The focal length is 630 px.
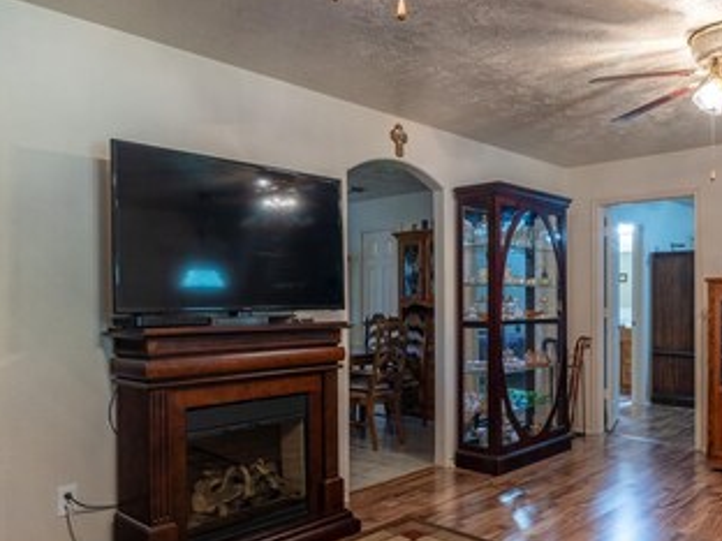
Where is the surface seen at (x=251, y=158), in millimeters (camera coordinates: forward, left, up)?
(3506, 583, 600)

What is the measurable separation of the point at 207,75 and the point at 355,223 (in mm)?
4444

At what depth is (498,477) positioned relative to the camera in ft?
14.4

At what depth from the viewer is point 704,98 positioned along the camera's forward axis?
112 inches

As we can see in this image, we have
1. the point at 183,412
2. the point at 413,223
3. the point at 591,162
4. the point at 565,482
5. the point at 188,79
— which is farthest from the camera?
the point at 413,223

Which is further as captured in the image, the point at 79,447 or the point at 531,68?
the point at 531,68

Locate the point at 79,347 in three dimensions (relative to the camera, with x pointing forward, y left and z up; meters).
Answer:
(2.88, 1.24, -0.36)

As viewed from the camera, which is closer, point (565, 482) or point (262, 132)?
point (262, 132)

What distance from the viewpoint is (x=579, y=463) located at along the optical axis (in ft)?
15.5

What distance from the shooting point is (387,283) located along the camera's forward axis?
289 inches

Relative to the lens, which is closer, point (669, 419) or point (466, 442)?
point (466, 442)

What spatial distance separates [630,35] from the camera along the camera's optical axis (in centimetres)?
294

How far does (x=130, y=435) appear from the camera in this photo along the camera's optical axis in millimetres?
2817

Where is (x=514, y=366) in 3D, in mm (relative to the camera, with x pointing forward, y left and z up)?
(4838, -1225, -765)

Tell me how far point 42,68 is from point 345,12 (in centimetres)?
132

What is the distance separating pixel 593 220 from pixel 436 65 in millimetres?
3087

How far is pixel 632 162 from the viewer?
5.52 metres

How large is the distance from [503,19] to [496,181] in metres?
2.24

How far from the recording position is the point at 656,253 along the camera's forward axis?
7.47 m

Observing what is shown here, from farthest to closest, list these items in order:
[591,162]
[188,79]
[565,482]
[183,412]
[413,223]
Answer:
[413,223] → [591,162] → [565,482] → [188,79] → [183,412]

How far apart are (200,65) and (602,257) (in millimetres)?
4073

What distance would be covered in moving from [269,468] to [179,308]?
98 cm

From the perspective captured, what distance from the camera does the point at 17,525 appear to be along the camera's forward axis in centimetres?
267
